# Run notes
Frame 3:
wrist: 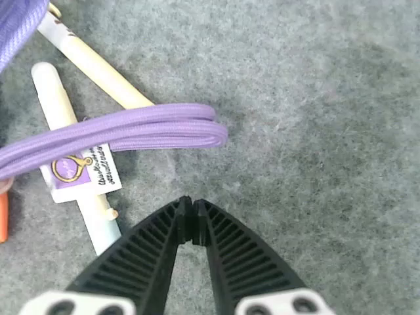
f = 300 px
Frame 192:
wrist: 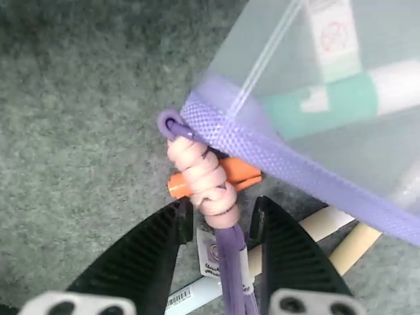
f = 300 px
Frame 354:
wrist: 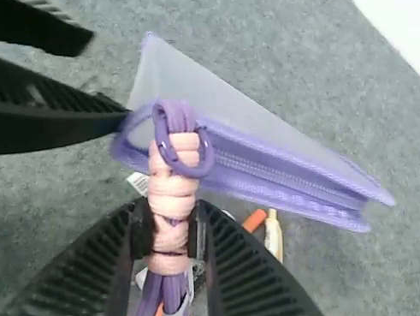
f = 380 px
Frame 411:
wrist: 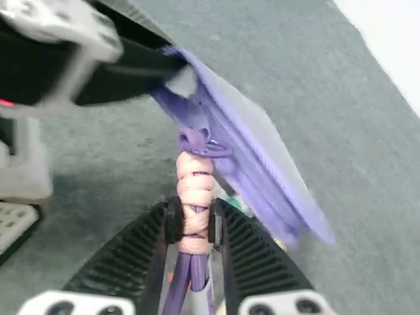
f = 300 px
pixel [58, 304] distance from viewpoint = 7 cm
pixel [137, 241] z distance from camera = 10 cm
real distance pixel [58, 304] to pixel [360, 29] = 55 cm
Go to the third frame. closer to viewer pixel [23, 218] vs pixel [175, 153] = Pixel [175, 153]
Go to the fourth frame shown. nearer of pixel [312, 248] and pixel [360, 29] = Pixel [312, 248]
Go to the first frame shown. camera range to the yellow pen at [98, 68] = 15 cm
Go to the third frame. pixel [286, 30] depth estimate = 43 cm
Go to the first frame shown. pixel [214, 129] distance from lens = 13 cm
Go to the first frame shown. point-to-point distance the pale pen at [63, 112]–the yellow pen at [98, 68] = 3 cm
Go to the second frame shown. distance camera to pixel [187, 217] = 12 cm
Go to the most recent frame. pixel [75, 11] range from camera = 10 cm
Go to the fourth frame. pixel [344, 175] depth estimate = 36 cm
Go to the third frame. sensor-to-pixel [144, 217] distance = 12 cm
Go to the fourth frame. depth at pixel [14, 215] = 23 cm
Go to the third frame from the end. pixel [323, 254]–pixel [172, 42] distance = 10 cm
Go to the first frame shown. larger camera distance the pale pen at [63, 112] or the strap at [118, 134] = The pale pen
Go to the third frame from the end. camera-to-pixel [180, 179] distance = 13 cm
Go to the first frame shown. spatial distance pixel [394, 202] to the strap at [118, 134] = 13 cm
